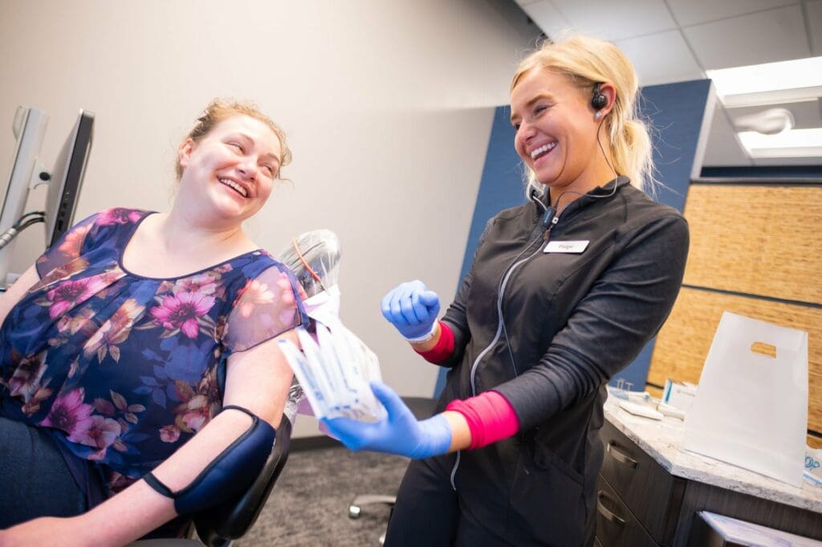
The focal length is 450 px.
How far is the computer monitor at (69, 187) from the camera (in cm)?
131.1
